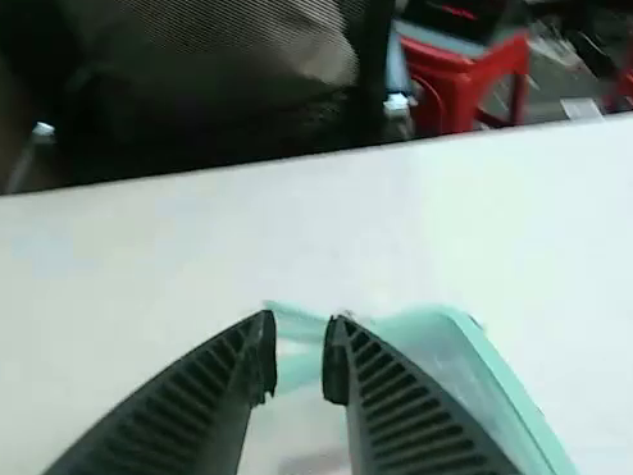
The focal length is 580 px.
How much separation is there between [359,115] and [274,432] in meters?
0.45

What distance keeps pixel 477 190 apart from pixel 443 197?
26 millimetres

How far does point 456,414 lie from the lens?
9.8cm

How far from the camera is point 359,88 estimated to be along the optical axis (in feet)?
2.17

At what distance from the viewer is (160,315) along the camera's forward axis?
0.38 meters

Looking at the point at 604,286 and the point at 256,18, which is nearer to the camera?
the point at 604,286

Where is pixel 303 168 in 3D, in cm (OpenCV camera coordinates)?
(-1.1, -5.5, 46.4)

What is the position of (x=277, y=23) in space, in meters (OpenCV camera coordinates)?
(-0.039, -0.215, 0.580)

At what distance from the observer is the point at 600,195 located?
43.6cm

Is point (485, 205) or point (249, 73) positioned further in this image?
point (249, 73)

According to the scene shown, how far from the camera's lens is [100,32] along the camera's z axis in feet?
1.95

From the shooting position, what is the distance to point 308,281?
15.35 inches

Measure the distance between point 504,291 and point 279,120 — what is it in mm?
385

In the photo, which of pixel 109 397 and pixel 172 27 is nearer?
pixel 109 397

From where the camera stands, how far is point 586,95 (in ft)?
5.12

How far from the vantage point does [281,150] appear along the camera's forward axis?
2.362ft

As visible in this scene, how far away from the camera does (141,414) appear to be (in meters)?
0.10

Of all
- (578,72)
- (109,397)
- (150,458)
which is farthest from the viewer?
(578,72)

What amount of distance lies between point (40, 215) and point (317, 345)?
0.811 ft

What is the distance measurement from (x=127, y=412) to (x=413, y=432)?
0.155 feet

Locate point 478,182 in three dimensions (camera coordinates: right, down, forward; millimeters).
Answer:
(122, -42, 444)

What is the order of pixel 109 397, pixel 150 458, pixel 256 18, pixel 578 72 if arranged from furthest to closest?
pixel 578 72, pixel 256 18, pixel 109 397, pixel 150 458
